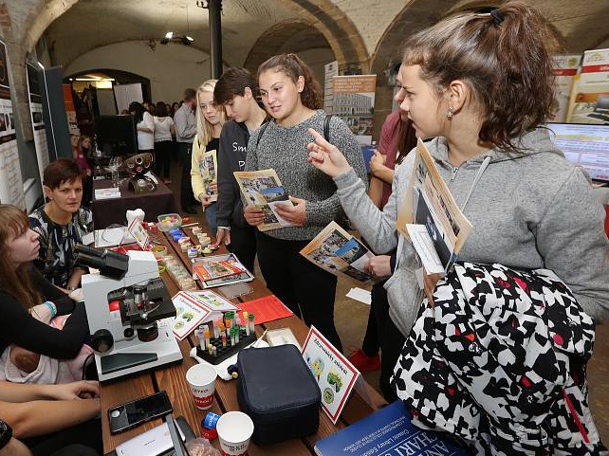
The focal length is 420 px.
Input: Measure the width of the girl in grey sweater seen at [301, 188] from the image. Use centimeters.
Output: about 39.3cm
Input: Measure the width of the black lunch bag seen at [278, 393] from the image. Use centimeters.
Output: about 17.1cm
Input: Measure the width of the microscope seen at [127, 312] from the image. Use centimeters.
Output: about 18.9cm
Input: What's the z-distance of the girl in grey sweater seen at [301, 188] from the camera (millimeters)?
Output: about 1332mm
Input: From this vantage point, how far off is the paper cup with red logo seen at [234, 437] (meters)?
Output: about 0.707m
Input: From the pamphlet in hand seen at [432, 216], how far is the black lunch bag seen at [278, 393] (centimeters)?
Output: about 40.3cm
